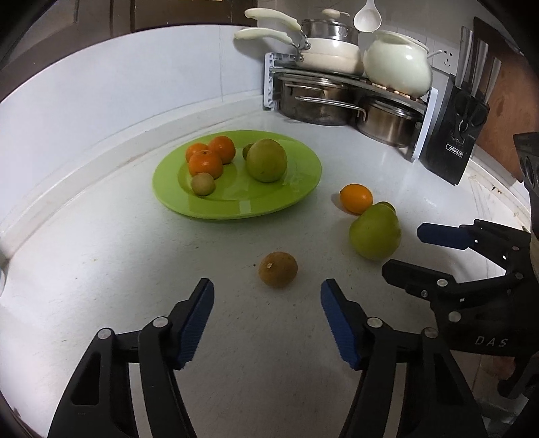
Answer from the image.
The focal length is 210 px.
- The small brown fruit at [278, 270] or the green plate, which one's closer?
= small brown fruit
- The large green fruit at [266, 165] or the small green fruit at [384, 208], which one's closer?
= small green fruit
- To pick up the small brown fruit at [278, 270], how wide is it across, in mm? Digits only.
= 28
